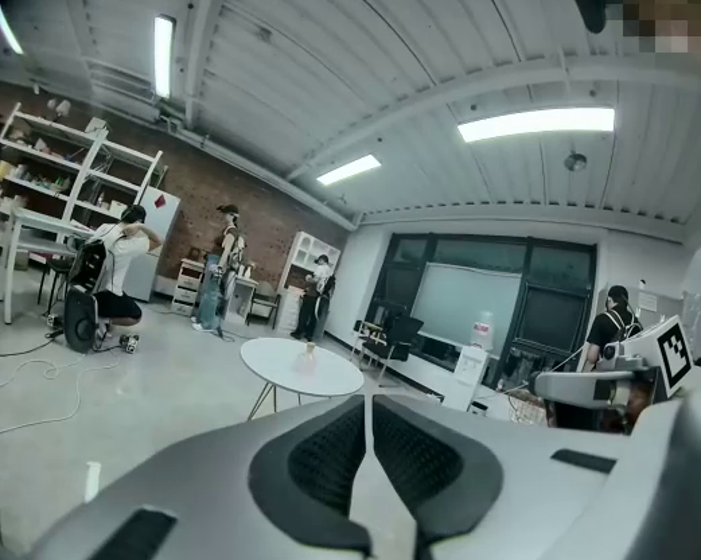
Operator: Based on this photo, what's the distance between the point at (417, 343) and the point at (416, 119)? Give it in feet. No need to be exact. Spell it out.
Robot: Ten feet.
Operator: Compute the depth of the point at (244, 405) in camera coordinates. Give it in feet. No need to be exact. Spell it out.
Robot: Four feet.
Operator: How far back from the lens is the point at (416, 119)? Give it in feet. No need to be exact. Spell it out.
Robot: Six feet.
Operator: Is the point at (425, 155) more remote from the camera than the point at (372, 175)?
Robot: Nope.
Operator: How far do you reckon the point at (425, 155) is from the point at (386, 287)? Give it in feet. No need to be exact. Spell it out.
Robot: Eight feet.
Operator: When you look at this picture and think about how far things are from the camera, which would you say is nearer, the point at (417, 343) or the point at (386, 287)?
Robot: The point at (417, 343).
Operator: Estimate how far from the lens the point at (384, 346) is. Give it in feet. No need to be exact. Spell it out.
Robot: Nine feet.
